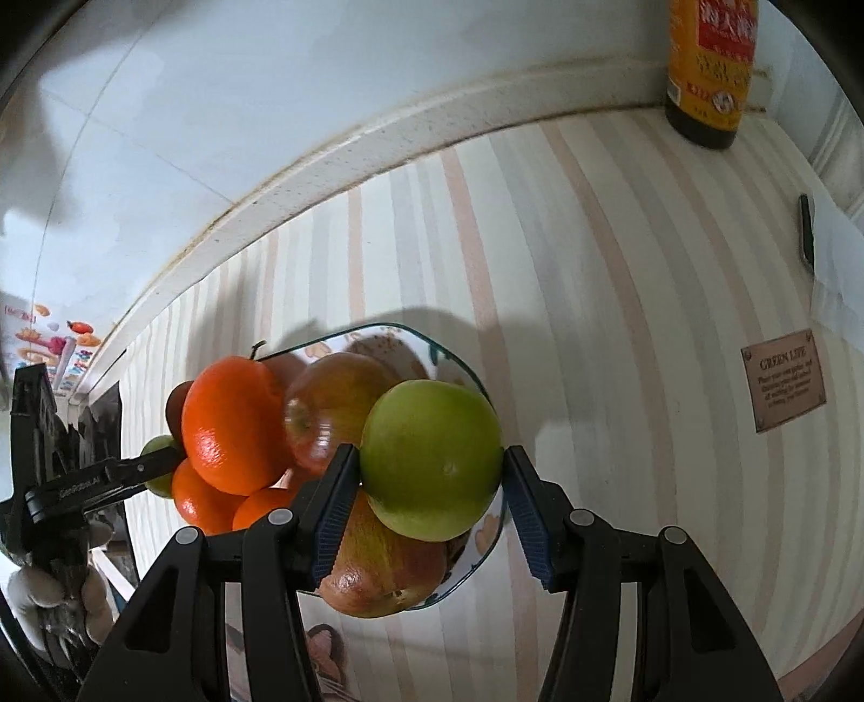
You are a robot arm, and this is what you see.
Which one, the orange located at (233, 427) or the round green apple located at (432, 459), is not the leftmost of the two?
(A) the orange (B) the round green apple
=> (B) the round green apple
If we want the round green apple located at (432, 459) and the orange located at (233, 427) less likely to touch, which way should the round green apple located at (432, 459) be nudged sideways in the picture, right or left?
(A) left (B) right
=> (B) right
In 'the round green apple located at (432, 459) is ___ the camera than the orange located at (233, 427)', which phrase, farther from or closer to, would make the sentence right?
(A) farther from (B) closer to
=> (B) closer to
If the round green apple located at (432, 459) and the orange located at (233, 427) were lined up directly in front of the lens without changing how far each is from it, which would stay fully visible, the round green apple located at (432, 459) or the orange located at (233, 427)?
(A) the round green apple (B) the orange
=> (A) the round green apple
